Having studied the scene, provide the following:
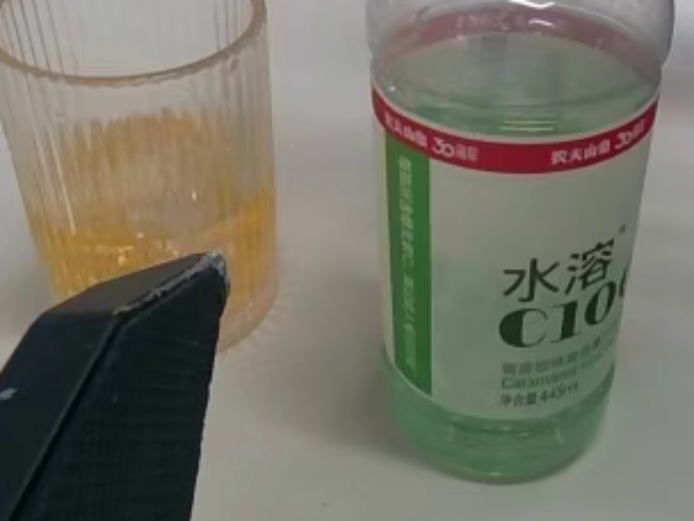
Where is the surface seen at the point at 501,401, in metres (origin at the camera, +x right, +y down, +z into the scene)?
(0.038, 0.034, 0.218)

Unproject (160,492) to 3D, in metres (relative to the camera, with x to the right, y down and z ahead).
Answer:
(-0.016, 0.020, 0.081)

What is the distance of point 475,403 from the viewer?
0.220m

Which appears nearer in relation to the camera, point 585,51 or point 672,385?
point 585,51

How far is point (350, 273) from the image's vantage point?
0.961 ft

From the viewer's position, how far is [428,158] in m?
0.184

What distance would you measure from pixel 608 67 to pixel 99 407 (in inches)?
5.29

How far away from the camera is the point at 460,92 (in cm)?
17.6

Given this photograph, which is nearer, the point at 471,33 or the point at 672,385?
the point at 471,33

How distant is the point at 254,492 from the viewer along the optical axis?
233 mm

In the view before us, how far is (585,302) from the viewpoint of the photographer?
0.204m

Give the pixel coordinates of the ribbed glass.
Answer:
[133, 140]

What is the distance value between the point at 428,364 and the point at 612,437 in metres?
0.062

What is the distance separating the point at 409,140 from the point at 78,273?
4.21 inches

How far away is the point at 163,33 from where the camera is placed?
0.257 metres

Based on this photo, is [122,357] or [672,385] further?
[672,385]

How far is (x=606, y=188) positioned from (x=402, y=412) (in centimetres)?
8.6

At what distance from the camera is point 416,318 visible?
0.212m
